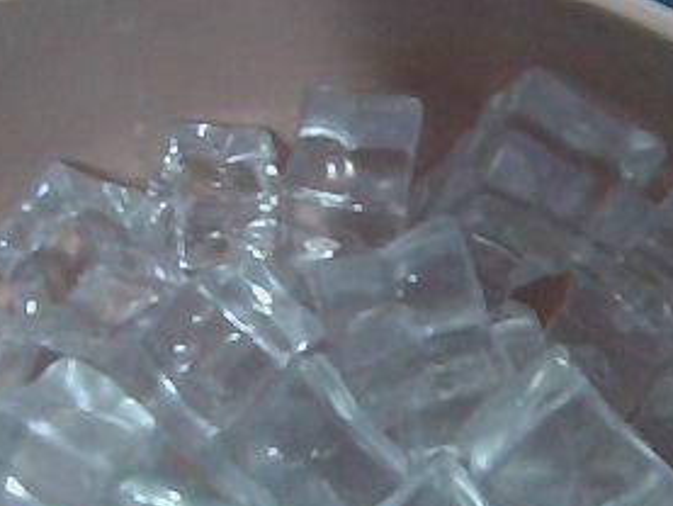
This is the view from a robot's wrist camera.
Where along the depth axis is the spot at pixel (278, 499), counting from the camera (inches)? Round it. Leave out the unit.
7
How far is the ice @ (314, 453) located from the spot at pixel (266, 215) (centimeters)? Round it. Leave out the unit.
4
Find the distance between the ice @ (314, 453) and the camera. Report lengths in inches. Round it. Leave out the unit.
7
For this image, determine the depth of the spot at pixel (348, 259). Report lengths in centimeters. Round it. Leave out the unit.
18
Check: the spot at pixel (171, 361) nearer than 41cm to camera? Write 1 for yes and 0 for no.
1
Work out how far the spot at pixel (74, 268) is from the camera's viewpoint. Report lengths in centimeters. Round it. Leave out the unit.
19
